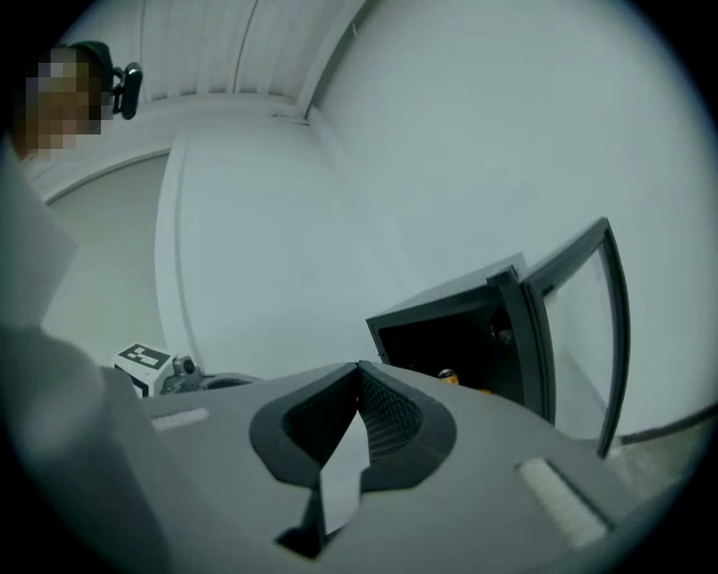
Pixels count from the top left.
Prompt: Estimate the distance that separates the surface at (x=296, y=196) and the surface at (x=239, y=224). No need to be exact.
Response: ~0.34 m

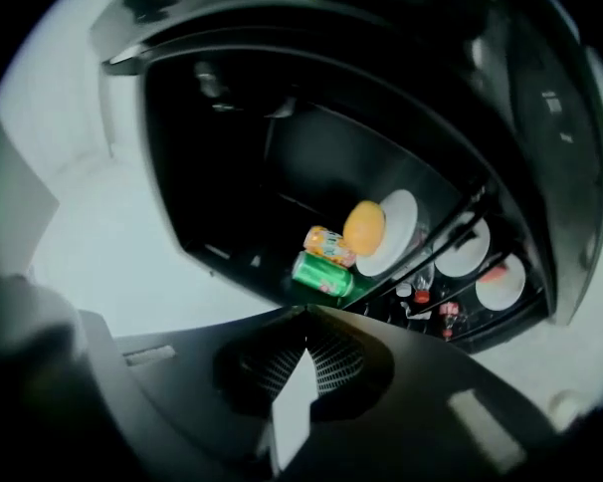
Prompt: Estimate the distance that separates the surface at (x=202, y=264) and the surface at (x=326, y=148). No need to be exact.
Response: ~0.40 m

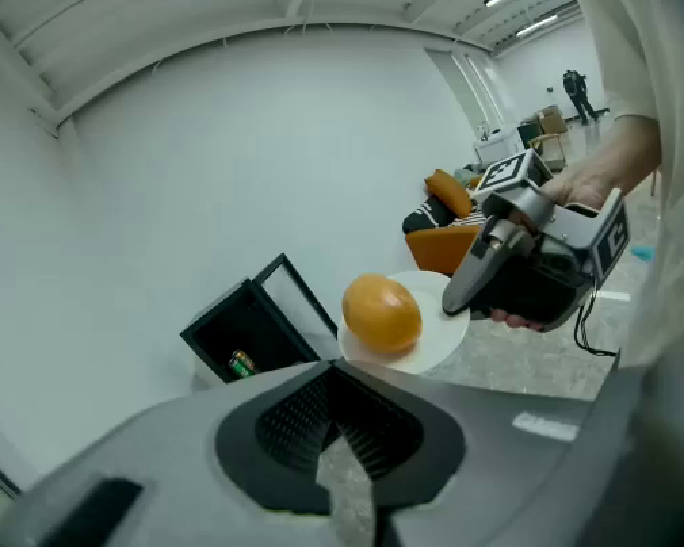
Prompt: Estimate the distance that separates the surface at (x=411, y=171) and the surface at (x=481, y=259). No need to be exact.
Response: ~2.02 m

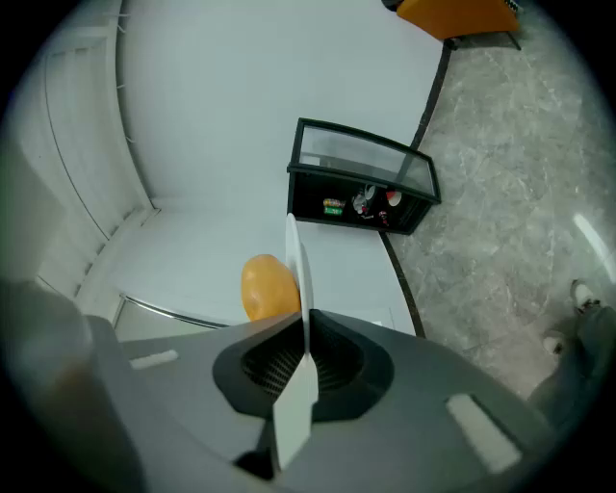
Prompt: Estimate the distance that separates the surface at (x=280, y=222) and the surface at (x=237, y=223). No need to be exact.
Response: ~0.42 m

